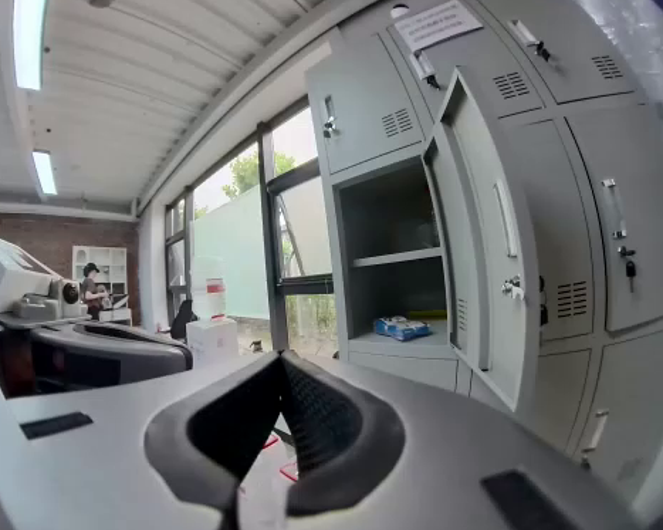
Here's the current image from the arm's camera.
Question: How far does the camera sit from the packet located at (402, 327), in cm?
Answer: I'd estimate 52.5 cm.

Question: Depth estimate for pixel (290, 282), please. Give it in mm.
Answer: Roughly 1592 mm from the viewpoint.

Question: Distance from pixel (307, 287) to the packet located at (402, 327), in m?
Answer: About 1.051 m.

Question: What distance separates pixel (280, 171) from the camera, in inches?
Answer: Roughly 66.7 in from the viewpoint.

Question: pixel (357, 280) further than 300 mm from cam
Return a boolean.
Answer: True

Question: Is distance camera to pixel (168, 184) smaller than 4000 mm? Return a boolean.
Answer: True

